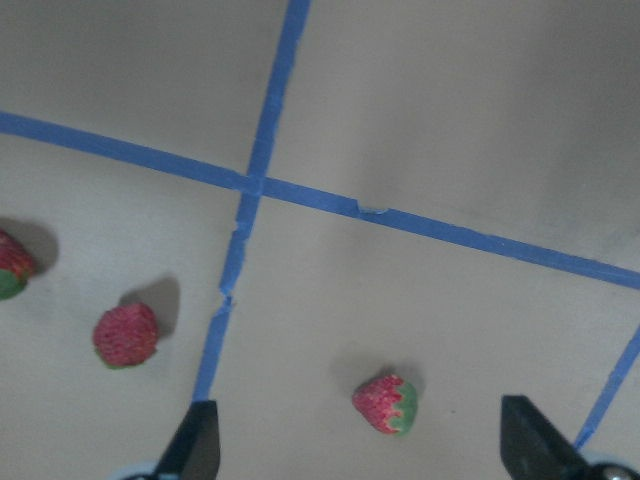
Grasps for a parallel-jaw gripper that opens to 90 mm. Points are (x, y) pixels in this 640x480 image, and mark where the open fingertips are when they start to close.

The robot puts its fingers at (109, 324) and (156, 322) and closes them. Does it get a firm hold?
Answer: No

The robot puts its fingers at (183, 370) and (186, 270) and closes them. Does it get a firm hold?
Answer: No

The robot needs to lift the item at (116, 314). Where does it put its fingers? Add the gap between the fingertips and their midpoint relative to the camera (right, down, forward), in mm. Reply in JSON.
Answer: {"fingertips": [[83, 325], [181, 321]], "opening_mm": 51, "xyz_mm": [-100, 43, 245]}

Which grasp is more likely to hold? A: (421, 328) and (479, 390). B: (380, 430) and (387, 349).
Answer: B

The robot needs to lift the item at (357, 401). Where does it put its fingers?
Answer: [[346, 419], [421, 367]]

